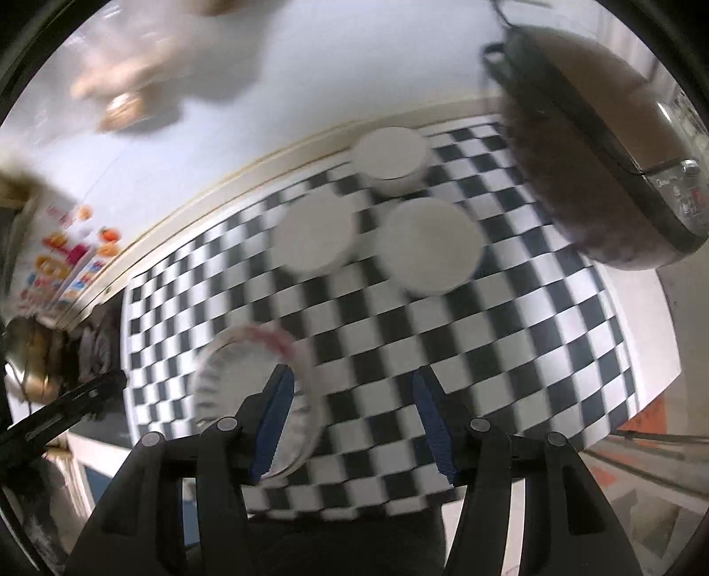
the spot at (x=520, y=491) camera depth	22.3cm
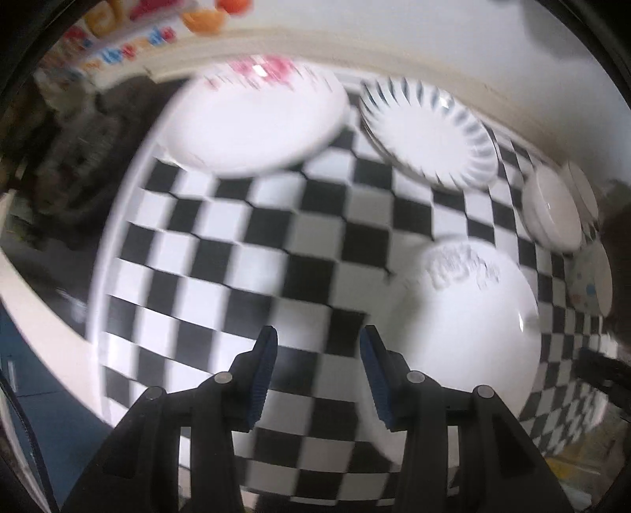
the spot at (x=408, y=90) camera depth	27.8cm
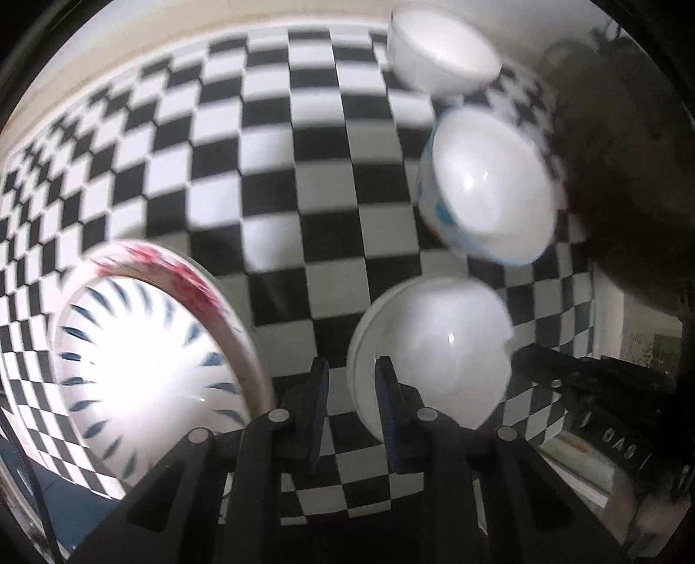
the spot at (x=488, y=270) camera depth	21.3cm
